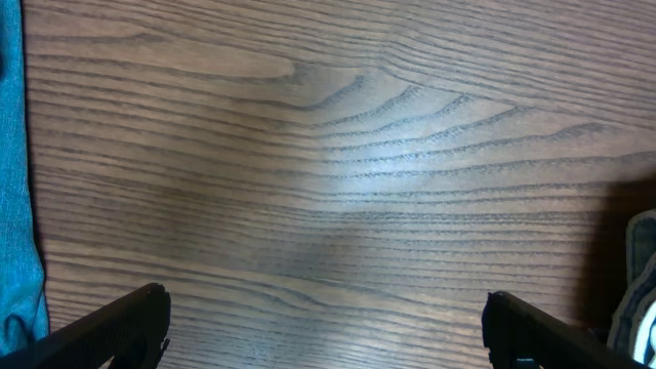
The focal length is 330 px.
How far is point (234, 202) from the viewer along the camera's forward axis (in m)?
0.19

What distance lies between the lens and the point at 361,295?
0.20 meters

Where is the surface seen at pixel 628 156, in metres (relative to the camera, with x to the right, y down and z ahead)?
(0.181, -0.018, 0.199)

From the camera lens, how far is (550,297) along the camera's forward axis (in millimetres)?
201

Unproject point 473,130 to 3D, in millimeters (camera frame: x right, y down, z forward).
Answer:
(84, -32, 193)

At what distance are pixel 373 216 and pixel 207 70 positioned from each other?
0.12 m

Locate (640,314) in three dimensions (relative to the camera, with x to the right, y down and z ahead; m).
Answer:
(0.164, 0.068, 0.174)

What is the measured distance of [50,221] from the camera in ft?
0.60

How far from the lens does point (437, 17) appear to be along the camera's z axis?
0.19 metres

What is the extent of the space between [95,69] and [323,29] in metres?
0.13

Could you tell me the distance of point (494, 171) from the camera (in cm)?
19.5

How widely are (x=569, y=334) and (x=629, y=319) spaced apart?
16.7 centimetres

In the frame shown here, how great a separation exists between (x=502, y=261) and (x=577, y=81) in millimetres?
115

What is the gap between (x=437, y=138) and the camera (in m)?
0.19

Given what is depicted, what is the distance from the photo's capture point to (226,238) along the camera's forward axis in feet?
0.62

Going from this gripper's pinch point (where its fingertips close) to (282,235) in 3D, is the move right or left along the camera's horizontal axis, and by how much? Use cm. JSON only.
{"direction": "left", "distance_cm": 2.6}

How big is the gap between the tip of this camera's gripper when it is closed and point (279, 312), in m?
0.11

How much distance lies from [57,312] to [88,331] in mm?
167

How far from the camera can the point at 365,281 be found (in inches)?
7.67

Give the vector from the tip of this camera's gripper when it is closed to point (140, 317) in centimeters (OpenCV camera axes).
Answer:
(-4.6, -0.1, -1.4)

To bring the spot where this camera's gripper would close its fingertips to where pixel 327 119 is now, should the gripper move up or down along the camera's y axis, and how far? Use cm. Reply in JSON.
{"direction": "up", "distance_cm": 7.1}

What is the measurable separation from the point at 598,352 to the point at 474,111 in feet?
0.51
